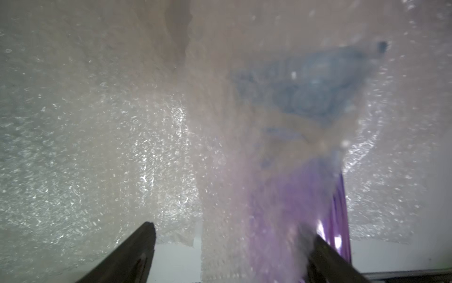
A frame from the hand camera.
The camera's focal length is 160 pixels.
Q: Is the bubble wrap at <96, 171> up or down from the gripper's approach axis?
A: Down
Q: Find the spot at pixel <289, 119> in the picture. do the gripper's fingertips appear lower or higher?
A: Lower
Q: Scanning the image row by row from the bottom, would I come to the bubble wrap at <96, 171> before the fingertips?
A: No
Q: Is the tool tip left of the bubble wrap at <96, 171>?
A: No
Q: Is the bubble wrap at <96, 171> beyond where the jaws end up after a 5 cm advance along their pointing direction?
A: Yes
